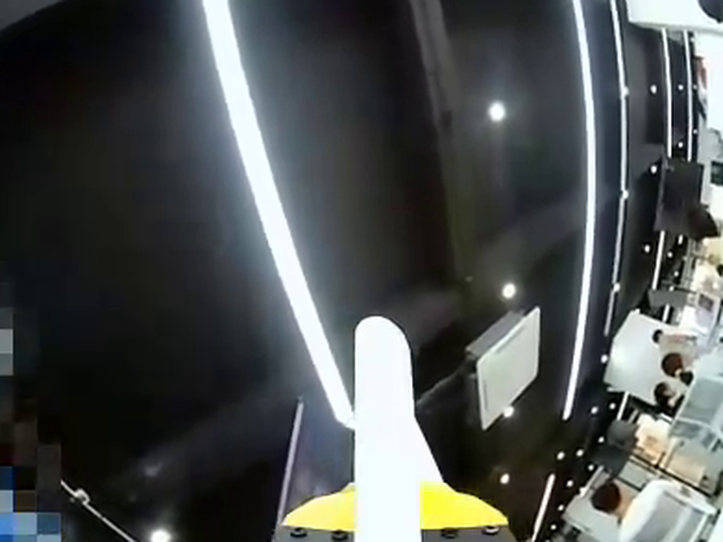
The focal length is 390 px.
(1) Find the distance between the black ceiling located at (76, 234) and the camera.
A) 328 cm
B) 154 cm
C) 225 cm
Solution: B
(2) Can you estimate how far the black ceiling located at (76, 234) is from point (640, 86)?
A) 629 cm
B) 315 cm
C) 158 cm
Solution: A
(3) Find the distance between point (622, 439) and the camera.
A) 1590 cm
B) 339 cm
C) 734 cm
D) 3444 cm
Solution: B
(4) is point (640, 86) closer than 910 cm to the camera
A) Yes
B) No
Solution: A
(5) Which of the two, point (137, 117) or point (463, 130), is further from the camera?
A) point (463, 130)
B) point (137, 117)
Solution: A
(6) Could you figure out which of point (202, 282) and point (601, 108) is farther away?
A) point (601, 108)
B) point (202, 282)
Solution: A
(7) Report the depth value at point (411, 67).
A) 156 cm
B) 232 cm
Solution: B
